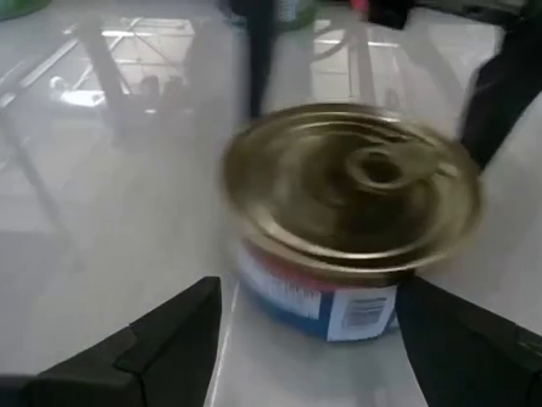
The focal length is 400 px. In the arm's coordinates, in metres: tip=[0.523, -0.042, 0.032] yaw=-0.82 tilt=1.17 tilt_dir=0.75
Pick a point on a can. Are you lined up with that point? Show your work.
Can: pixel (350, 208)
Spot straight below the gripper: (310, 293)
Offset right in the picture ≈ 0.012 m
Offset up in the picture ≈ 0.022 m
Picture right, in the arm's axes = (cos(yaw), sin(yaw)) = (cos(-0.82), sin(-0.82)) = (0.682, -0.731)
Picture up, in the arm's axes = (-sin(yaw), cos(yaw)) = (0.731, 0.682)
Move = offset right * picture right + offset up * picture up = 0.012 * (0.682, -0.731) + 0.022 * (0.731, 0.682) = (0.024, 0.006) m
Goal = tip + move = (0.523, -0.042) + (0.024, 0.006) = (0.547, -0.036) m
Length of the move = sqrt(0.024^2 + 0.006^2) = 0.025 m
Lined up (within 0.02 m)? 0.025 >= 0.02, so no
